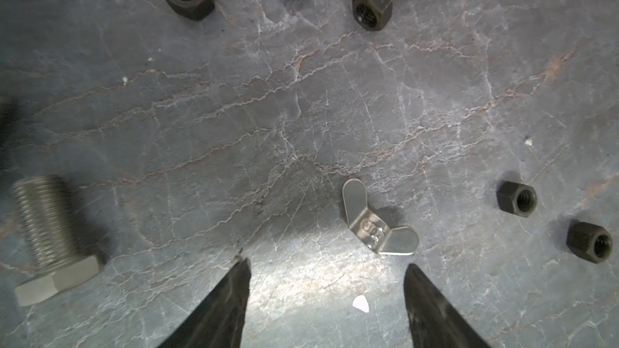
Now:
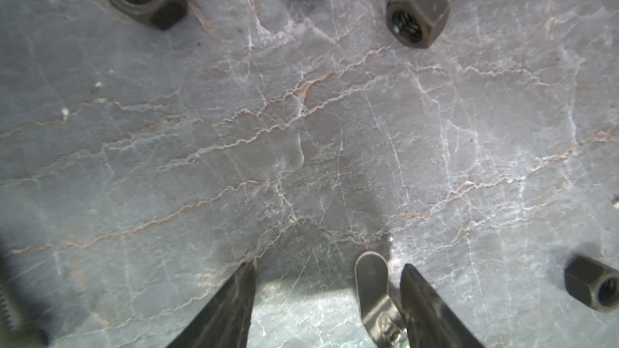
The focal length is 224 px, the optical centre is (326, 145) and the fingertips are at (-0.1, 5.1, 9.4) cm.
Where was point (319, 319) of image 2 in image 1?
[318, 235]
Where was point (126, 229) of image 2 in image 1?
[169, 167]
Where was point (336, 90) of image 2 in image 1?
[321, 62]
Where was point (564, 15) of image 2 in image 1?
[473, 10]
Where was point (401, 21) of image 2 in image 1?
[362, 12]
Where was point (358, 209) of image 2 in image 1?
[342, 148]
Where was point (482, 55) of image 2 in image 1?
[421, 37]
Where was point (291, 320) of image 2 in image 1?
[296, 237]
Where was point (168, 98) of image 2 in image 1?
[201, 69]
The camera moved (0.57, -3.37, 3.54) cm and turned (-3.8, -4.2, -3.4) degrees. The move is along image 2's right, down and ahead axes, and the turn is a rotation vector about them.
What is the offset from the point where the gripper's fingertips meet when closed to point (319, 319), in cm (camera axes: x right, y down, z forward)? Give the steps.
Same point in image 1: (318, 235)
Lens distortion: small
Corrected for the turn = (318, 235) rotated by (3.8, 4.2, 3.4) degrees = (330, 218)
Shift in y = 218 − 319 = -101 px
Pixels from centre = 218 − 145 = 73 px
Depth = (focal length × move down − pixels from centre × move ahead) / shift = (224 × (-3.37) − 73 × 3.54) / (-101) = (-754.88 − 258.42) / (-101) = -1013.3 / (-101) = 10.0 cm
Right of the camera ≈ -0.3 cm
Down from the camera ≈ 7.3 cm
From the fingertips = (right, down, depth) − fingertips = (-0.3, 7.3, 10.0) − (-0.1, 5.1, 9.4) = (-0.2, 2.2, 0.6) cm
Is that point where the fingertips would close? no
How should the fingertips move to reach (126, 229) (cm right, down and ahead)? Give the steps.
Same point in image 1: (169, 167)
Lens distortion: small
Corrected for the turn = (169, 167) rotated by (3.8, 4.2, 3.4) degrees = (192, 143)
Shift in y = 143 − 229 = -86 px
Pixels from centre = 143 − 145 = -2 px
Depth = (focal length × move down − pixels from centre × move ahead) / shift = (224 × (-3.37) − (-2) × 3.54) / (-86) = (-754.88 − (-7.08)) / (-86) = -747.8 / (-86) = 8.7 cm
Right of the camera ≈ -7.8 cm
Down from the camera ≈ 3.1 cm
From the fingertips = (right, down, depth) − fingertips = (-7.8, 3.1, 8.7) − (-0.1, 5.1, 9.4) = (-7.7, -2.0, -0.7) cm
Is that point where the fingertips would close? no
